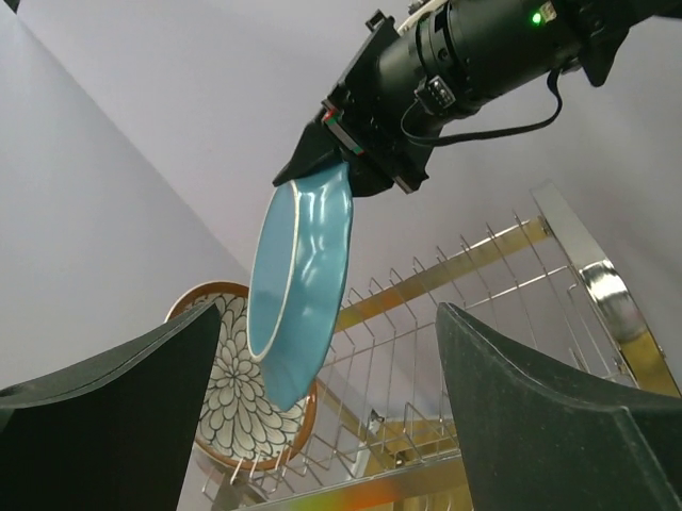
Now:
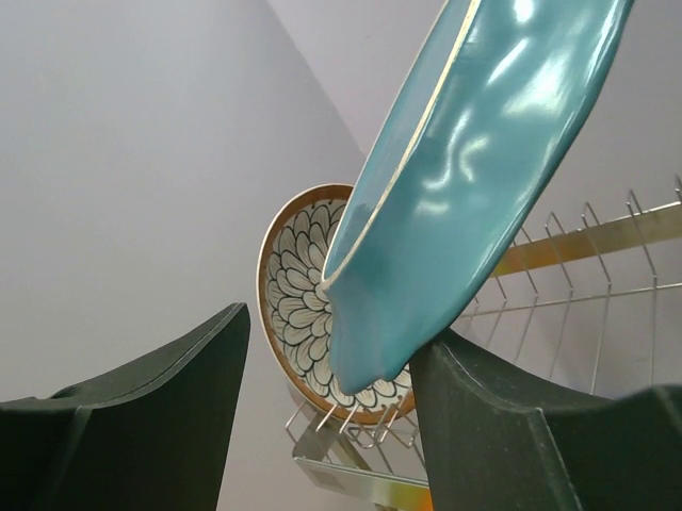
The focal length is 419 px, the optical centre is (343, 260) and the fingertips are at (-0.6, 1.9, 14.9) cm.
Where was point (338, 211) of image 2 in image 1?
[232, 302]
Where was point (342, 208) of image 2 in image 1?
[236, 300]
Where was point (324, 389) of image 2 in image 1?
[228, 451]
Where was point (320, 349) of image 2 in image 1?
[218, 420]
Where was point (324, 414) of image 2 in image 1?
[233, 470]
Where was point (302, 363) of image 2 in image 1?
[206, 434]
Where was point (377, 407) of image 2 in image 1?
[273, 454]
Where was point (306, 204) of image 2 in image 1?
[200, 296]
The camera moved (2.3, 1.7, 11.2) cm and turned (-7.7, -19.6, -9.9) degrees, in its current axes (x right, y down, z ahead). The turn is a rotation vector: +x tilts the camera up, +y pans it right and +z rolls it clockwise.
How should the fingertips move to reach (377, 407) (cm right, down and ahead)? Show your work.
Same point in image 1: (273, 454)
Lens distortion: small
Without the rotation = (273, 454) rotated by (7.7, 19.6, 9.9) degrees = (391, 386)
Disparity in y = 386 - 407 = -21 px
Pixels from centre = 386 - 260 = 126 px
Depth = (focal length * move down - pixels from centre * move ahead) / disparity = (419 * 1.7 - 126 * 11.2) / (-21) = (712.3 - 1411.2) / (-21) = -698.9 / (-21) = 33.3 cm
Right of the camera = (x - centre x) * depth / focal length = (377 - 343) * 33.3 / 419 = 2.7 cm
Down from the camera = (y - centre y) * depth / focal length = (407 - 260) * 33.3 / 419 = 11.7 cm
Offset = (right, down, depth) - fingertips = (2.7, 11.7, 33.3) - (-0.6, 1.9, 14.9) = (3.3, 9.8, 18.4) cm
Is that point where the fingertips would close? no
